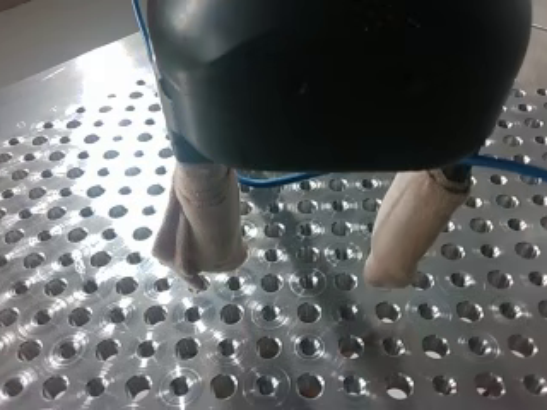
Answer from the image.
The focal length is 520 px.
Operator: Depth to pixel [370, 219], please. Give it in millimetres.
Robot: 221 millimetres
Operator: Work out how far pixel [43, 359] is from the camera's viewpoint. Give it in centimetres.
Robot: 18.2 centimetres
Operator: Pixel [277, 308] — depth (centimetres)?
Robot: 19.1 centimetres
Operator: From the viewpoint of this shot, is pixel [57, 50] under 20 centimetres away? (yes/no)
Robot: no
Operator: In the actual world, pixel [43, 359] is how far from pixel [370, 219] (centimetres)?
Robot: 13.7 centimetres
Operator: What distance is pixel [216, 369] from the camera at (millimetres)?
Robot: 174 millimetres
